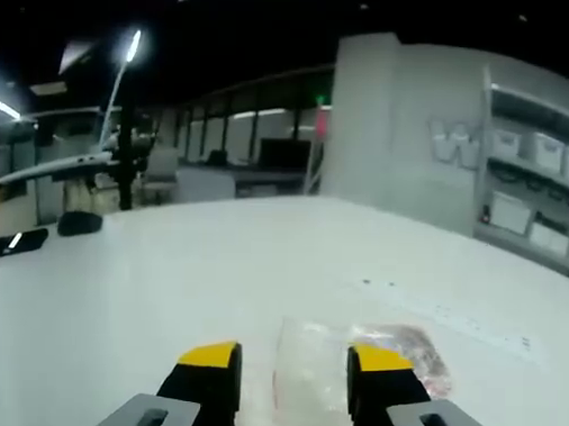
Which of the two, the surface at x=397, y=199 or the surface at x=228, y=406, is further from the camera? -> The surface at x=397, y=199
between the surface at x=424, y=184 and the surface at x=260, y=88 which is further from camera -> The surface at x=260, y=88
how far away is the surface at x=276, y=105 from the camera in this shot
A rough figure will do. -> 3.6 m
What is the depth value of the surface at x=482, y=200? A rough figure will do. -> 1.6 m
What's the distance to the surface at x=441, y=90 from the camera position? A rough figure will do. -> 1.8 m
